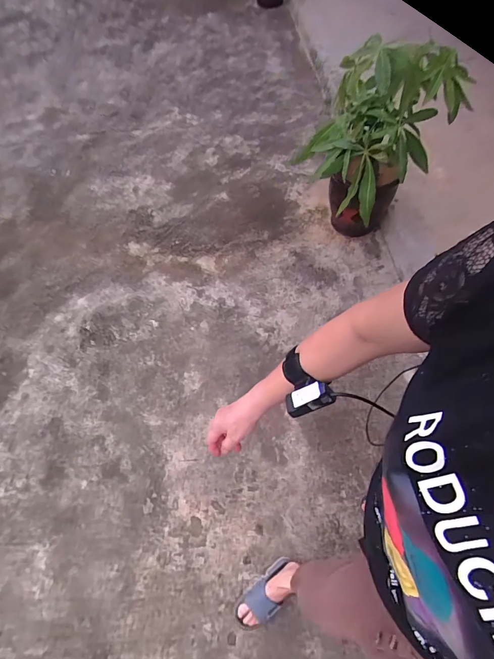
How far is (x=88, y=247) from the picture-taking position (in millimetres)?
2072

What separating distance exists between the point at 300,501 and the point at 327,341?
1035 mm

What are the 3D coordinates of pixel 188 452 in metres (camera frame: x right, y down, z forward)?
(-0.231, 0.488, 1.476)

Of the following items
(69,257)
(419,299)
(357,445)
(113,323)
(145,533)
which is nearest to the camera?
(419,299)

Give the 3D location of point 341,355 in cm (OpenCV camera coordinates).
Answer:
(13.3, 3.7, 52.4)

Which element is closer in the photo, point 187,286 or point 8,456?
point 8,456

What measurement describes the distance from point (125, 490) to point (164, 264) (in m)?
1.12

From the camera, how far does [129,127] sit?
2.52m

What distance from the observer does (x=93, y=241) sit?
2.10 metres

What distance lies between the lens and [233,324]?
5.793 ft

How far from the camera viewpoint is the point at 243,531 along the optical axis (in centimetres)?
132.6

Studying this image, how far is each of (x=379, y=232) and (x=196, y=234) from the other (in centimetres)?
98.1

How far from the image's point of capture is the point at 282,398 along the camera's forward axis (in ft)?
2.00

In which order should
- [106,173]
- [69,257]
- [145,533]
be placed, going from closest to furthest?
[145,533], [69,257], [106,173]

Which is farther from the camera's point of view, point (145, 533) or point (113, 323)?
point (113, 323)

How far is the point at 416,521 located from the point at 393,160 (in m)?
1.62

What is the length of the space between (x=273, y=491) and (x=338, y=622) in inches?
25.38

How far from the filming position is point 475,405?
0.25 meters

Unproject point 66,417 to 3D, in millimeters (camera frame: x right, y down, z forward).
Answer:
(-758, 370, 1562)

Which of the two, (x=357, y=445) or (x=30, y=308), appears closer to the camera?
(x=357, y=445)

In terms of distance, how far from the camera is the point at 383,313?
0.45 metres

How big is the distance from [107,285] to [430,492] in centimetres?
187.5

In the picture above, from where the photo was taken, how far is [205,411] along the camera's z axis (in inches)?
60.92
